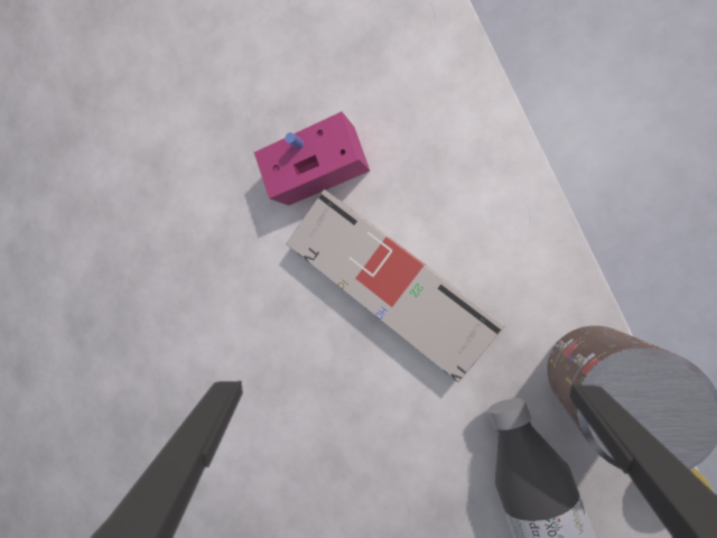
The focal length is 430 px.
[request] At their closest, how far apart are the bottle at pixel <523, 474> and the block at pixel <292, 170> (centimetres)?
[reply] 22.6
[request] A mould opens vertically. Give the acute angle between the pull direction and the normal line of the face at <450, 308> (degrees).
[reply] 0
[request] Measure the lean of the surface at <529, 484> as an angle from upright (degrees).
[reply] 66
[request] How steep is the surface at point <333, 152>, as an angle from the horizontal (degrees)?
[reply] 0
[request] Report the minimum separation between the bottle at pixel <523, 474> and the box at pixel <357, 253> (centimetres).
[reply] 3.0
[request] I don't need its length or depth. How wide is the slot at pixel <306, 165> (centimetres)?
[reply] 1.0
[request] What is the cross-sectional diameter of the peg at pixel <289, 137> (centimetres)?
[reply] 0.8
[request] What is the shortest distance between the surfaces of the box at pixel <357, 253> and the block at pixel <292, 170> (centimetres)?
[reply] 0.6
